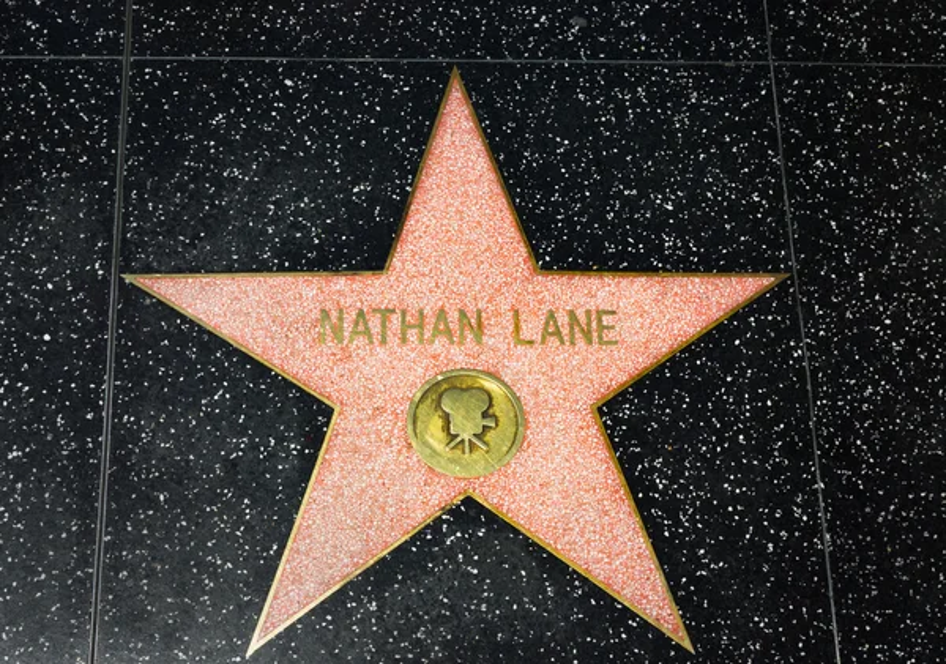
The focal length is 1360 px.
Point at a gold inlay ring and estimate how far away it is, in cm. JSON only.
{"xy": [465, 423], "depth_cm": 180.7}
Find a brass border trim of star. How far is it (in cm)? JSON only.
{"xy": [467, 492], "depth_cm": 180.4}
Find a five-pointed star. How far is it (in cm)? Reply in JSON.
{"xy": [385, 379], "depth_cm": 181.9}
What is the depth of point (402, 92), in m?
1.927
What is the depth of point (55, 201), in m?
1.886
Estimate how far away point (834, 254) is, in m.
1.908
